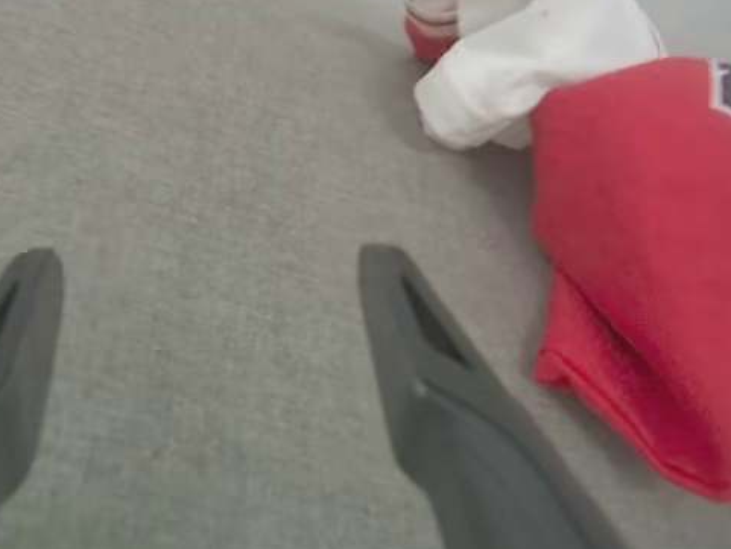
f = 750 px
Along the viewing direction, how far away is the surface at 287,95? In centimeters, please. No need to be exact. Roughly 26 centimeters from the viewpoint.
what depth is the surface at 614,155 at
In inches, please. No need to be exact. The depth is 9 inches.
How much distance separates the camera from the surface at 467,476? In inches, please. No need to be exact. Somewhere near 3 inches.
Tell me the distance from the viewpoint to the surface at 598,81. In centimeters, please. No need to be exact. Maybe 24 centimeters.
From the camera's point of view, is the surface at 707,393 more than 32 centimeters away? no
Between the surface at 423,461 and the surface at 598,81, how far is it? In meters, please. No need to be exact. Looks like 0.19 meters.
